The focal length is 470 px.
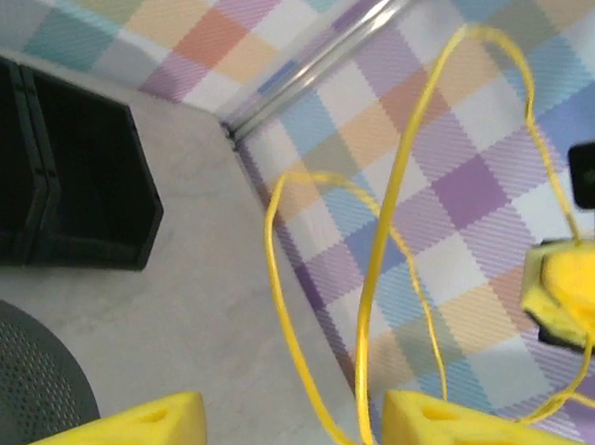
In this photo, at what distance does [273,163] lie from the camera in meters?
0.909

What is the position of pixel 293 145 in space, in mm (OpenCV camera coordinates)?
(-7, -145, 889)

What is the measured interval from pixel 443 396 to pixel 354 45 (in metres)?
0.603

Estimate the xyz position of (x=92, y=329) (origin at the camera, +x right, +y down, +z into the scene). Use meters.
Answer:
(-0.188, 0.098, 0.418)

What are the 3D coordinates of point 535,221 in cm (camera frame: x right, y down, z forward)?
(34.6, -0.2, 68.3)

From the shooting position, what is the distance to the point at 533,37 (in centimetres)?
69.5

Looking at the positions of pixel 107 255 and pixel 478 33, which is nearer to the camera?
pixel 107 255

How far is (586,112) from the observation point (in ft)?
2.156

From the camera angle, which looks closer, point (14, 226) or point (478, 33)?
point (14, 226)

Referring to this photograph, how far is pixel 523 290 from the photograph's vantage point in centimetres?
23.7

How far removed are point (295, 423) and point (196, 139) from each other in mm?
458

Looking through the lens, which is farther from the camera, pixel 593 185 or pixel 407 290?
pixel 407 290

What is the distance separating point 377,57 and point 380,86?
51mm

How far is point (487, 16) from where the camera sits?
0.729 metres

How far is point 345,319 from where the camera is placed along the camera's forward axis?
818 mm

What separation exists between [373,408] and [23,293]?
599 millimetres

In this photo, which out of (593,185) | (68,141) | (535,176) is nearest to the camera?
(593,185)

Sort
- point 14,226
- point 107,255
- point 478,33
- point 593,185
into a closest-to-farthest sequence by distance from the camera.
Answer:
1. point 593,185
2. point 14,226
3. point 107,255
4. point 478,33

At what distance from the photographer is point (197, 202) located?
2.184ft

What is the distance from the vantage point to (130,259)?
455 millimetres

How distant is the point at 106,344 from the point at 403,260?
50.2cm

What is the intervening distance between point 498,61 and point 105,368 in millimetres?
682

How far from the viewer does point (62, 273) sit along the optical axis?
42.5cm
